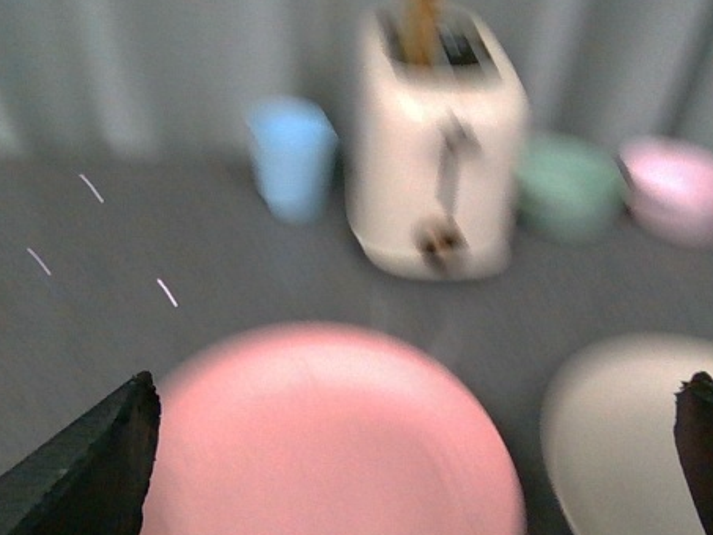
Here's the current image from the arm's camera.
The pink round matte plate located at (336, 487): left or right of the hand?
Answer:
left
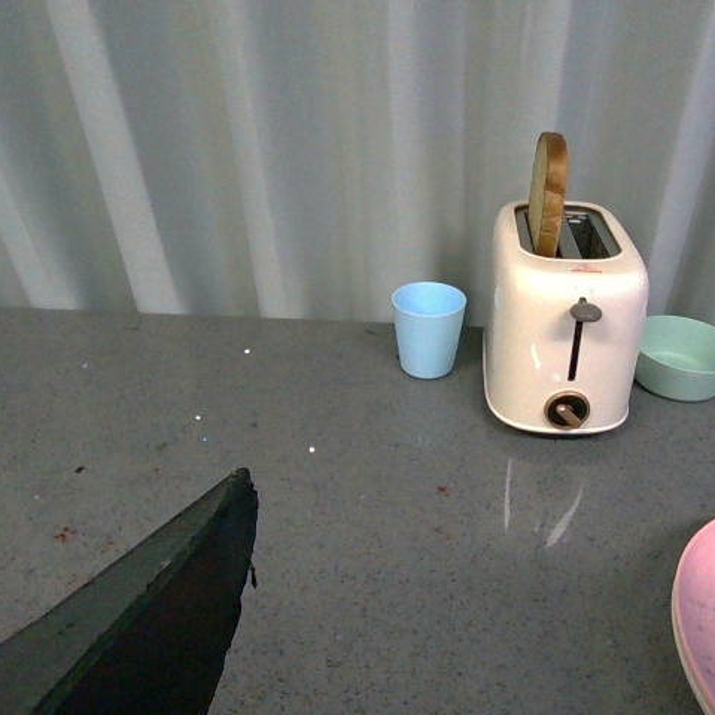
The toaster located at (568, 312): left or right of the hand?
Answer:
right
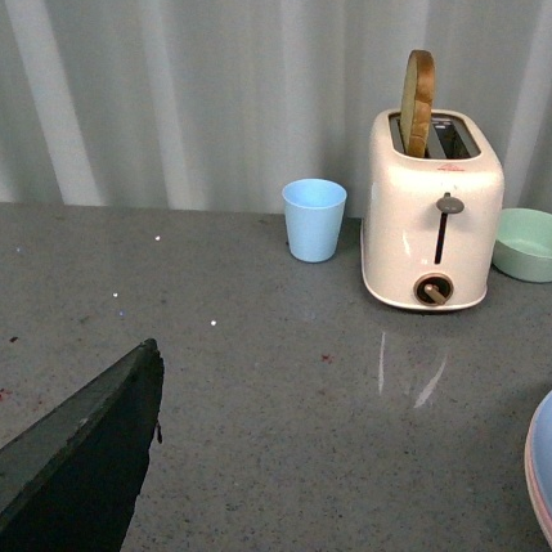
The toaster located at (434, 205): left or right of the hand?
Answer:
right
